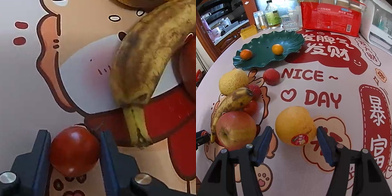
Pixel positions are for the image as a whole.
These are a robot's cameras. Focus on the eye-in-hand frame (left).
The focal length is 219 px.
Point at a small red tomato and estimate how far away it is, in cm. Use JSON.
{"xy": [74, 151], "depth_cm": 10.4}
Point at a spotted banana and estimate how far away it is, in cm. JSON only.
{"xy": [158, 51], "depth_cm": 13.5}
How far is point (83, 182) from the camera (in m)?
0.125
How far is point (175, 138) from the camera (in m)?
0.150
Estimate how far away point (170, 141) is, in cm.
14.8
